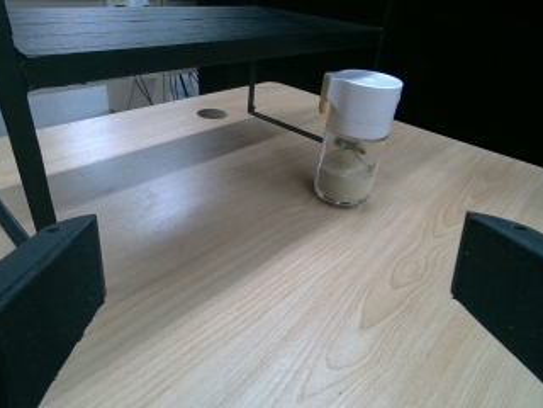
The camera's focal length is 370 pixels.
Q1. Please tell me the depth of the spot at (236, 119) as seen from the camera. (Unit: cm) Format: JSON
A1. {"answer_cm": 74.8}

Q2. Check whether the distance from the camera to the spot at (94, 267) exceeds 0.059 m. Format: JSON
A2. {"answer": true}

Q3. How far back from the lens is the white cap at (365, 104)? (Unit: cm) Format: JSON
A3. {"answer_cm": 39.4}

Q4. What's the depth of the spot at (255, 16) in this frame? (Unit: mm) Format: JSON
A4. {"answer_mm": 487}

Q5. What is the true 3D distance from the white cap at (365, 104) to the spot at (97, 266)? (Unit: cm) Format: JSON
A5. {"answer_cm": 35.9}

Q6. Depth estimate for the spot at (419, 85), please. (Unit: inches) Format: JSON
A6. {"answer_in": 38.0}

